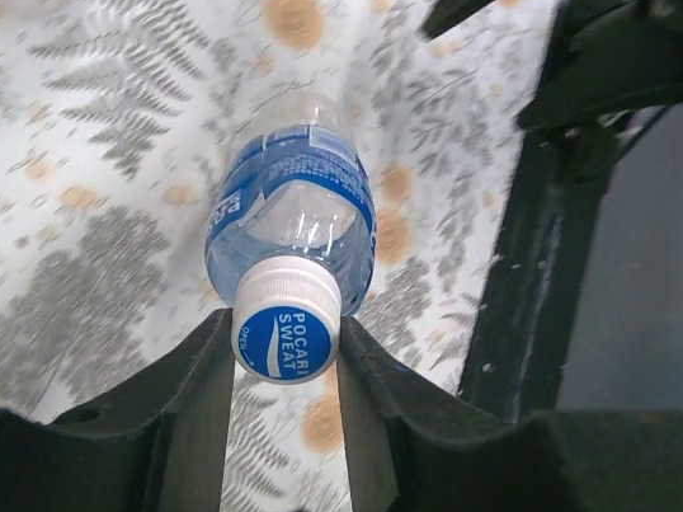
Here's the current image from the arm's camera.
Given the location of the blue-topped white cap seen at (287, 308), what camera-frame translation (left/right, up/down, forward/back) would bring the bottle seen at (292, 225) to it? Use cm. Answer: Left: 0.1 cm; down: 2.3 cm; back: 2.5 cm
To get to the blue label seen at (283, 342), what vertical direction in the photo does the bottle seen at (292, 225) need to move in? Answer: Down
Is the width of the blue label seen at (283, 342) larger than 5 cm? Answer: No
